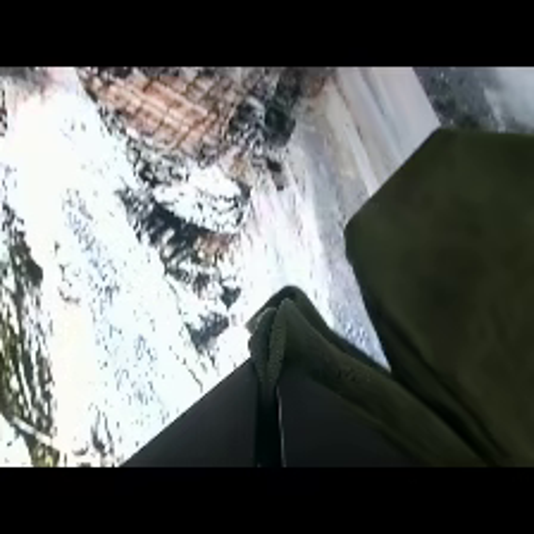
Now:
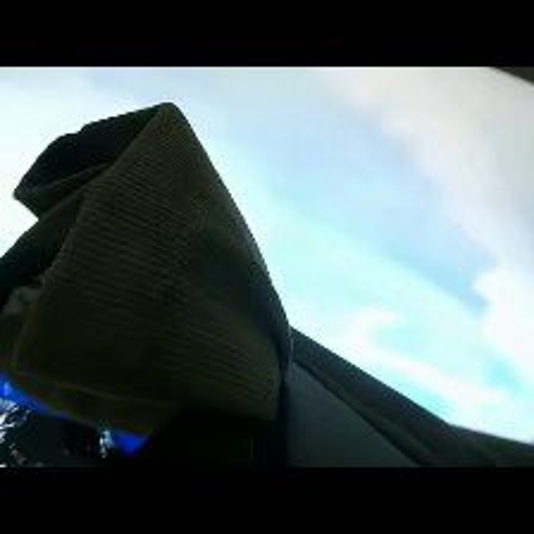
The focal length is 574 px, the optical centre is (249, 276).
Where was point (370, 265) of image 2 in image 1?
out of view
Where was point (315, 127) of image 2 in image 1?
out of view
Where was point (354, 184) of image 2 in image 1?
out of view
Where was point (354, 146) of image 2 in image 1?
out of view
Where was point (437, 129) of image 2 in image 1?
out of view
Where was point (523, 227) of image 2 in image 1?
out of view
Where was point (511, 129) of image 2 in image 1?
out of view
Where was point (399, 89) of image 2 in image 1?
out of view
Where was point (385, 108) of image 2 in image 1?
out of view
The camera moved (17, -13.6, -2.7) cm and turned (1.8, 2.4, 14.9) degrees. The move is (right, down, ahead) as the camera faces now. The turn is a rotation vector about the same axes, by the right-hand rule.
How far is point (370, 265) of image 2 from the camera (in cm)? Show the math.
Same point in image 1: out of view, so can't triangulate
Depth: about 56.5 cm
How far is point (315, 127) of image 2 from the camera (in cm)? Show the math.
Same point in image 1: out of view, so can't triangulate
Depth: about 63.9 cm
